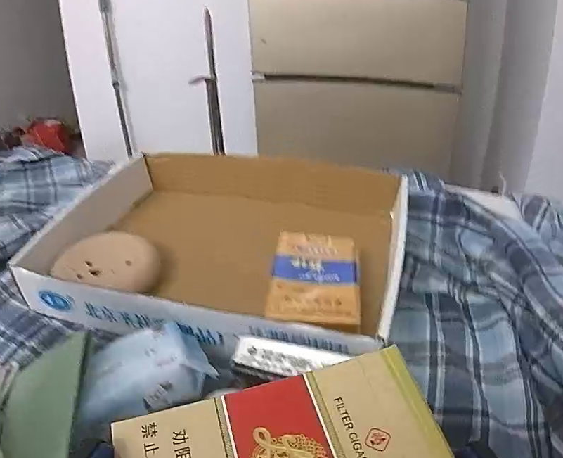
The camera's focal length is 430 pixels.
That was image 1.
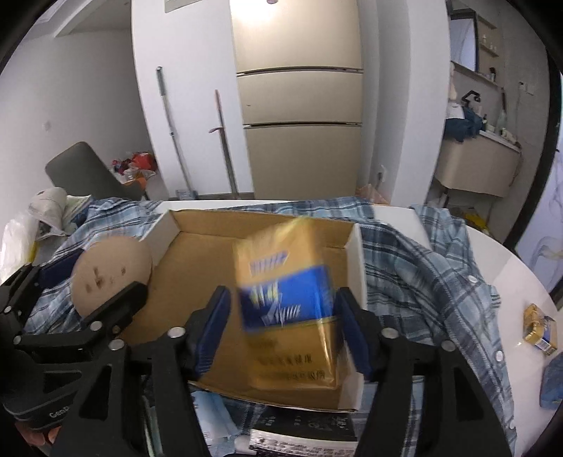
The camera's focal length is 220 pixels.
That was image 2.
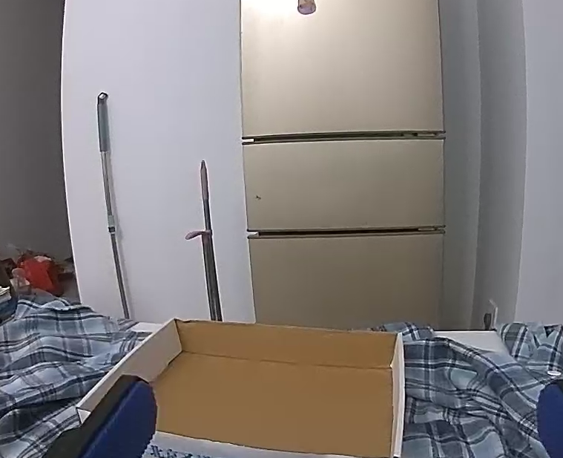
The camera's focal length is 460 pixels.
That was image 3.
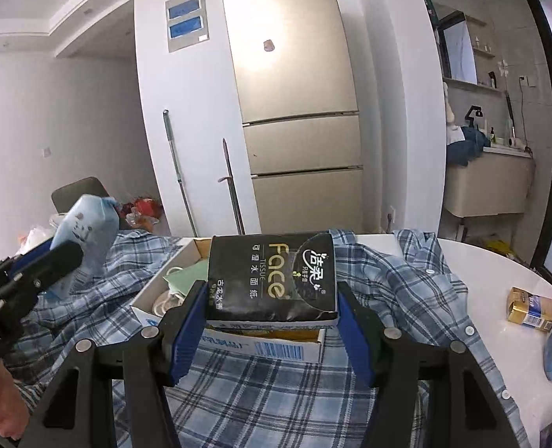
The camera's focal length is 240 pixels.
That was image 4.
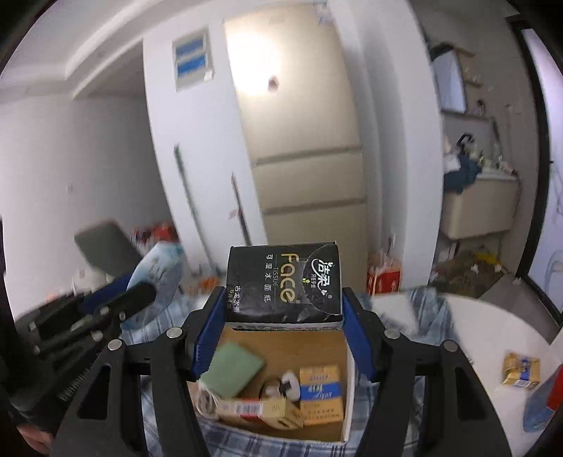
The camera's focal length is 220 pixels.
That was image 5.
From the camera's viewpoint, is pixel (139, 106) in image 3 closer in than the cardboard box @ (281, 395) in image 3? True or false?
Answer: False
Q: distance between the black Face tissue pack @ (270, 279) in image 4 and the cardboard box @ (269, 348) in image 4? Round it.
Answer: 14 centimetres
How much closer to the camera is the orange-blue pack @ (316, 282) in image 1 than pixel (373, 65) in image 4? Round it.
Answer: 97 centimetres
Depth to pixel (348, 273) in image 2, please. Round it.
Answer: 22 centimetres
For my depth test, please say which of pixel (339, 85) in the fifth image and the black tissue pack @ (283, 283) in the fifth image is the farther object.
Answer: Pixel (339, 85) in the fifth image
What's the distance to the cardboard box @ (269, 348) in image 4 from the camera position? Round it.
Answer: 22 centimetres
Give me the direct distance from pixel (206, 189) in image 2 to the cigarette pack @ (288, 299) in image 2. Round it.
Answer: 178 centimetres
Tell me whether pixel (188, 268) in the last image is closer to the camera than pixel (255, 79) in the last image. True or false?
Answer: False
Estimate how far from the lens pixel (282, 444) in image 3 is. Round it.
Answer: 33 centimetres
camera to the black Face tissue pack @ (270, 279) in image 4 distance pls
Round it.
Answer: 11 centimetres
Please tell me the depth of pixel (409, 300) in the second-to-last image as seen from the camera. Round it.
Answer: 22 centimetres
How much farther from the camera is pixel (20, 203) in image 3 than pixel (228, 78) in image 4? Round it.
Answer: 170 centimetres
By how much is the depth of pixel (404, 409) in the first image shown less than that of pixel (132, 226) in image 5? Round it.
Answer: 248 centimetres
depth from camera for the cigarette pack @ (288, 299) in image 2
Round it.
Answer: 10 centimetres
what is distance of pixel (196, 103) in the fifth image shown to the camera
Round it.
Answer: 131 centimetres
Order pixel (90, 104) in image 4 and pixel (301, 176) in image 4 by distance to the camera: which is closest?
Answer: Pixel (301, 176) in image 4
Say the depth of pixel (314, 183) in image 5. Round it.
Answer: 97 centimetres
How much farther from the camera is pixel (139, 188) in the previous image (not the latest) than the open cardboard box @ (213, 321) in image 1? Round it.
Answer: 290 centimetres
